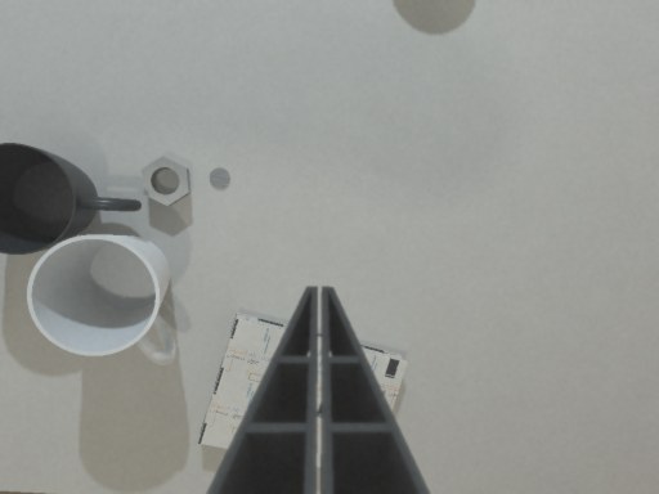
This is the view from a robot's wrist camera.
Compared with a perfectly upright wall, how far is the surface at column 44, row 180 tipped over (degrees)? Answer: 90
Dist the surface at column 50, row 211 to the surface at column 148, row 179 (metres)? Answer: 0.094
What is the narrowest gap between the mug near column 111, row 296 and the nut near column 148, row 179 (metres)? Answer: 0.037
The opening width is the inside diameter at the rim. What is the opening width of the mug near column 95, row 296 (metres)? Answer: 0.084
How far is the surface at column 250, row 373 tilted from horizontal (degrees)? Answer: 0
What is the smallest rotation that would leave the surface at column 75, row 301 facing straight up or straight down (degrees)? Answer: 85
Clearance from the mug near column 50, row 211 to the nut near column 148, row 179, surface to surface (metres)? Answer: 0.010
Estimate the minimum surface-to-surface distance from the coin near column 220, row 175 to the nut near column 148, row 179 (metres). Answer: 0.018
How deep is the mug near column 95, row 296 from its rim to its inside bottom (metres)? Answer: 0.097
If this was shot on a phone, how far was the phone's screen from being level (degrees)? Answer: 12
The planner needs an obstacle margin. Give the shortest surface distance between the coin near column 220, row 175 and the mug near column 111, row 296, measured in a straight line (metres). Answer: 0.078
